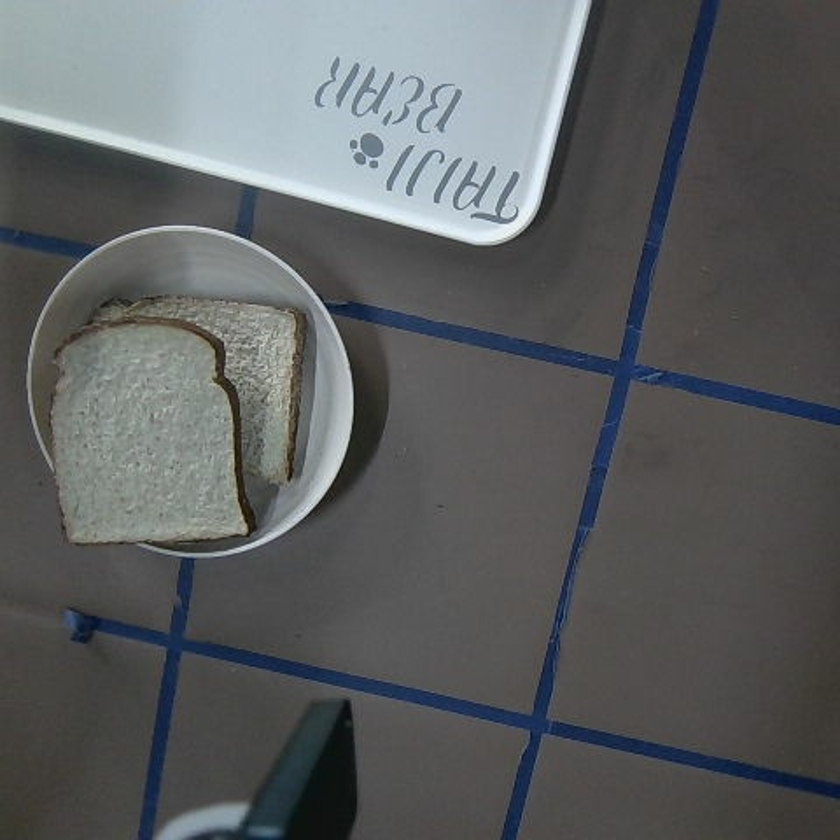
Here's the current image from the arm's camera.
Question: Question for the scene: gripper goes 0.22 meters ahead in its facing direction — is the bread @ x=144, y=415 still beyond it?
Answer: Yes.

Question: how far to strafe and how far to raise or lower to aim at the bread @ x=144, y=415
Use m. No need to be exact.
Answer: 0.24 meters left, 0.03 meters up.

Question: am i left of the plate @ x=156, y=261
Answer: No.

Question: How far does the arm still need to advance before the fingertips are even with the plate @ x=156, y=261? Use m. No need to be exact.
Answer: 0.34 meters.

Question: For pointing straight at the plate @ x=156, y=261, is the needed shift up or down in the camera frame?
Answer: Up.

